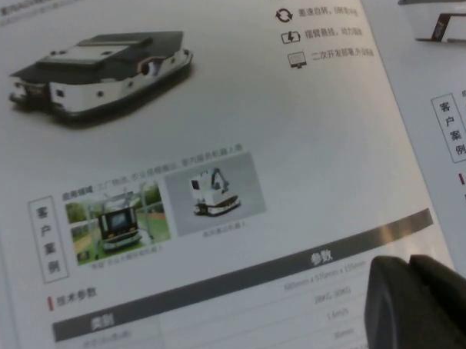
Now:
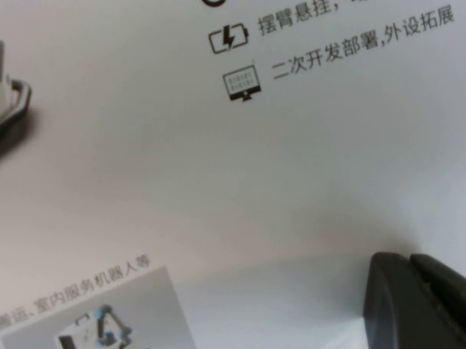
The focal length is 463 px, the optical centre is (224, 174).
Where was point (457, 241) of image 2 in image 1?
[371, 182]
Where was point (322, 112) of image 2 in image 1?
[304, 116]
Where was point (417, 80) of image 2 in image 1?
[348, 106]
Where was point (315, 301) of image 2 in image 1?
[299, 203]
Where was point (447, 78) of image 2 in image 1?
[363, 106]
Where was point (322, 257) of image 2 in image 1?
[303, 182]
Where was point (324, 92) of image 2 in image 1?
[305, 108]
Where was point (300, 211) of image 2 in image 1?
[293, 160]
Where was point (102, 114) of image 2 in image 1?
[206, 107]
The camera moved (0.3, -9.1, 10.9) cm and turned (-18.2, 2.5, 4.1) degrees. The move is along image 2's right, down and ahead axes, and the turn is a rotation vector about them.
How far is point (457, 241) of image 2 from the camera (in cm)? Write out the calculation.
Same point in image 1: (371, 182)
Lens distortion: small
Without the rotation = (371, 182) rotated by (18.2, -2.5, -4.1) degrees = (350, 21)
Parallax in y = 21 - 241 = -220 px
Pixels from centre = 21 - 174 = -153 px
Depth = (focal length * move down - pixels from centre * move ahead) / parallax = (463 * (-9.1) - (-153) * 10.9) / (-220) = (-4213.3 - (-1667.7)) / (-220) = -2545.6 / (-220) = 11.6 cm
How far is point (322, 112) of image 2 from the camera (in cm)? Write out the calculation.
Same point in image 1: (304, 116)
Lens distortion: small
Without the rotation = (304, 116) rotated by (18.2, -2.5, -4.1) degrees = (280, -50)
Parallax in y = -50 - 112 = -162 px
Pixels from centre = -50 - 174 = -224 px
Depth = (focal length * move down - pixels from centre * move ahead) / parallax = (463 * (-9.1) - (-224) * 10.9) / (-162) = (-4213.3 - (-2441.6)) / (-162) = -1771.7 / (-162) = 10.9 cm
